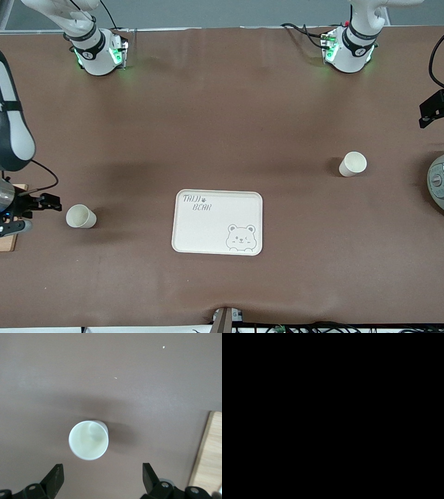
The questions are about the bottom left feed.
In this picture, how far from the camera is the spot at pixel 34,470? 14.2 inches
What's the distance from my viewpoint to the wooden cutting board near 208,454? 11.8 inches
Quick check: how far is the spot at pixel 107,451 from the wooden cutting board near 208,454? 9.1 inches
Is the spot at pixel 112,464 less than 30 inches out from the lens? Write 1 for yes and 0 for no. 1
Distance between the spot at pixel 34,470 and the spot at pixel 129,398 please 12.5 inches
